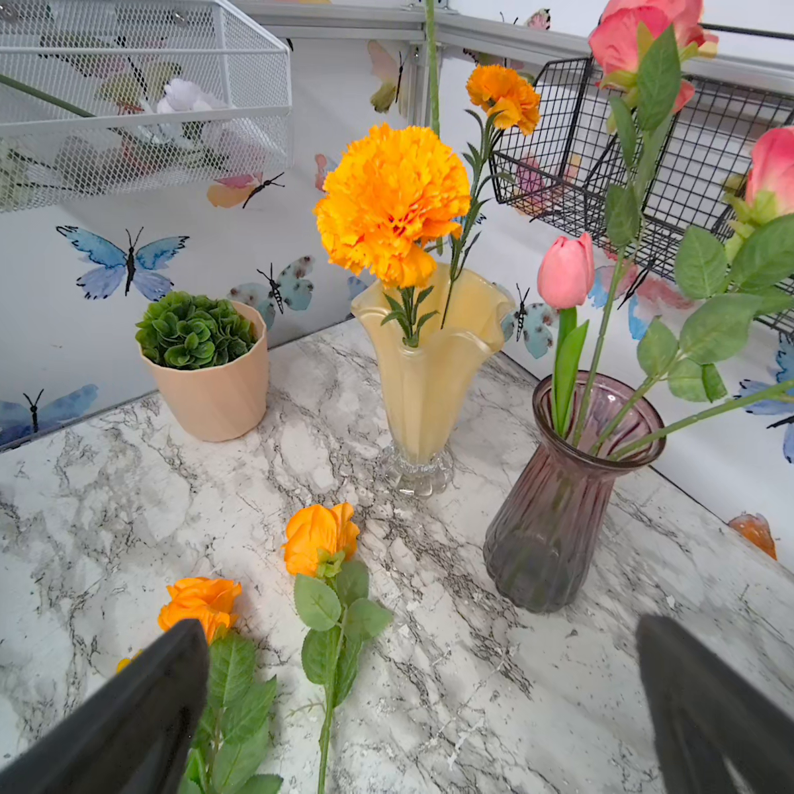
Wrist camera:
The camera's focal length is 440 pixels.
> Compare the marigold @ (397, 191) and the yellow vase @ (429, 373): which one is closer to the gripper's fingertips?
The marigold.
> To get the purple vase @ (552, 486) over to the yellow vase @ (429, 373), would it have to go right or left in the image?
Left.
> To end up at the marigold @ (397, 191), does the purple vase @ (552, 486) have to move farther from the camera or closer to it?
Closer.
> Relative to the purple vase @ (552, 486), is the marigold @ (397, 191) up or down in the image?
Up.
